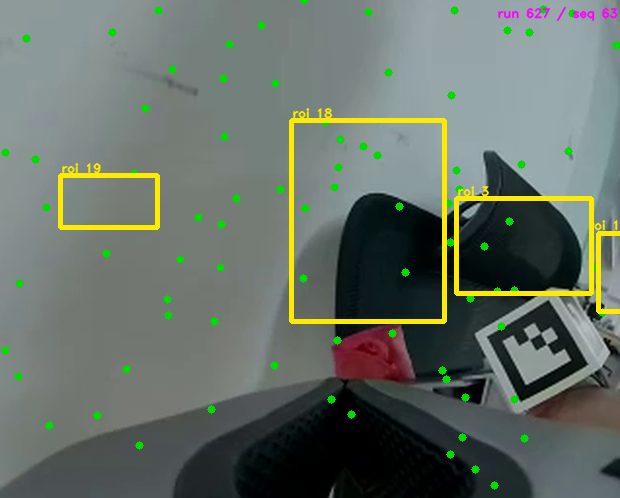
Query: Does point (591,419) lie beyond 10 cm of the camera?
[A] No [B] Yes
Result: B
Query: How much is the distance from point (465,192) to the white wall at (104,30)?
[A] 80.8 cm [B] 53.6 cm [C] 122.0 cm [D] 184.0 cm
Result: B
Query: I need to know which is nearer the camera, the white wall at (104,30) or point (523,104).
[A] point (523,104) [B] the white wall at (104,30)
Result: B
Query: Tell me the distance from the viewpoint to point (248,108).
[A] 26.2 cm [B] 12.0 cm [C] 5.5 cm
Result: A
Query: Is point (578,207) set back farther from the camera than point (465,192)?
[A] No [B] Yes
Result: B
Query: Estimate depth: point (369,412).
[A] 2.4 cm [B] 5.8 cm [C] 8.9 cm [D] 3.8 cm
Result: C
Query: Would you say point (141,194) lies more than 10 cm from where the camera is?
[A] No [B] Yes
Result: B
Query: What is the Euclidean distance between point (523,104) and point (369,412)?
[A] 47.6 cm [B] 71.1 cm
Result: B
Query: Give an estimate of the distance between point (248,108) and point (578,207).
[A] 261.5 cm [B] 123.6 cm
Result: B
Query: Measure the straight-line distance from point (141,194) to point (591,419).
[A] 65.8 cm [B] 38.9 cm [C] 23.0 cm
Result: B
